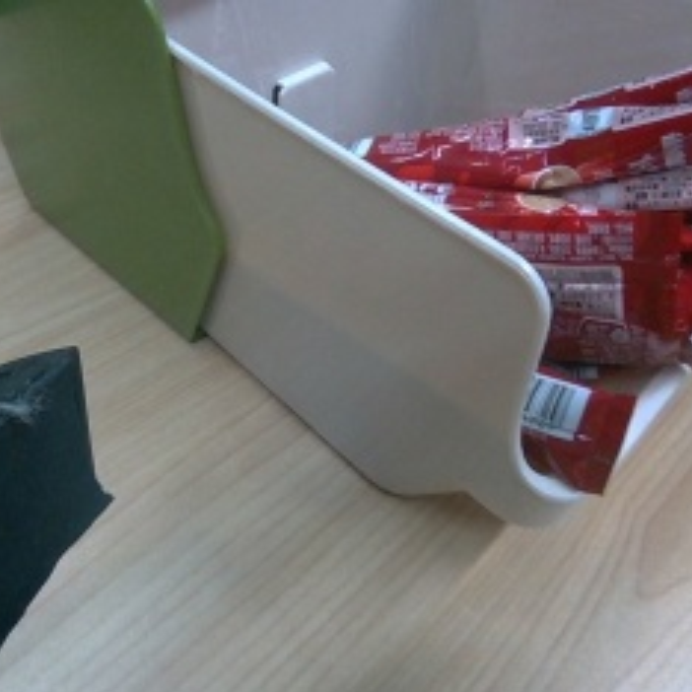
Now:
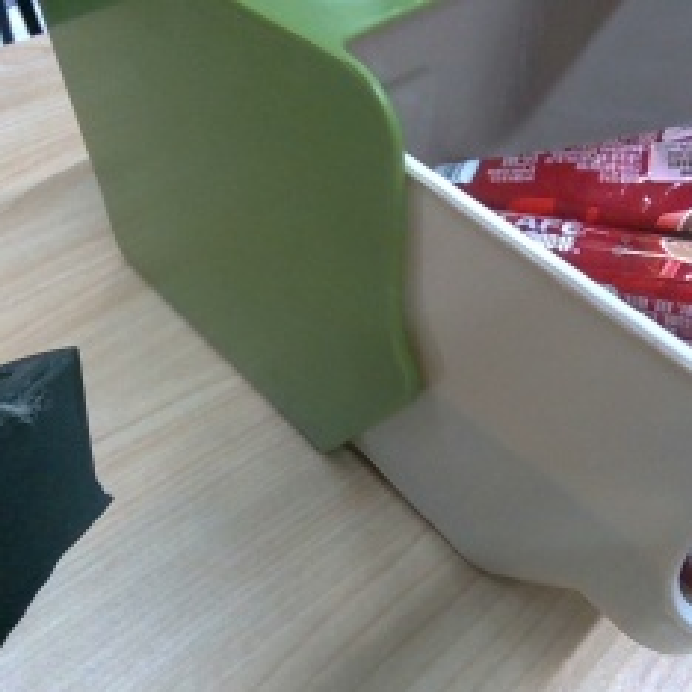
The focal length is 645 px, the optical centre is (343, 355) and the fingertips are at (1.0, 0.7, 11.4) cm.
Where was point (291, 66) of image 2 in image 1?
out of view
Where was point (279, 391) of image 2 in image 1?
[152, 295]
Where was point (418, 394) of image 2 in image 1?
[227, 260]
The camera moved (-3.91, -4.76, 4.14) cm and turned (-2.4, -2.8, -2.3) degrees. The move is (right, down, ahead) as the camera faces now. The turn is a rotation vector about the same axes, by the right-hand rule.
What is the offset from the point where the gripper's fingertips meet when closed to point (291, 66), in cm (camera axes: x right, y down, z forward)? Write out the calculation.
In image 1: out of view, so can't triangulate
Depth ≈ 11.0 cm
Right of the camera = (x - centre x) · depth / focal length = (291 - 343) · 11.0 / 645 = -0.9 cm
Down from the camera = (y - centre y) · depth / focal length = (66 - 355) · 11.0 / 645 = -4.9 cm
Offset = (right, down, depth) - fingertips = (-0.9, -4.9, 11.0) - (1.0, 0.7, 11.4) = (-1.9, -5.6, -0.4) cm
Between the fingers? no
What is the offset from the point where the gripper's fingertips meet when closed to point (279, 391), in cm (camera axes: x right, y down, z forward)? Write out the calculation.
In image 1: (152, 295)
Lens distortion: small
Corrected for the turn = (152, 295) rotated by (2.4, 2.8, 2.3) degrees = (188, 262)
Parallax in y = 262 - 391 = -129 px
Pixels from centre = 262 - 355 = -93 px
Depth = (focal length · move down - pixels from centre · move ahead) / parallax = (645 · (-4.76) - (-93) · 4.14) / (-129) = (-3070.2 - (-385.02)) / (-129) = -2685.18 / (-129) = 20.8 cm
Right of the camera = (x - centre x) · depth / focal length = (279 - 343) · 20.8 / 645 = -2.1 cm
Down from the camera = (y - centre y) · depth / focal length = (391 - 355) · 20.8 / 645 = 1.2 cm
Offset = (right, down, depth) - fingertips = (-2.1, 1.2, 20.8) - (1.0, 0.7, 11.4) = (-3.1, 0.5, 9.4) cm
Between the fingers? no
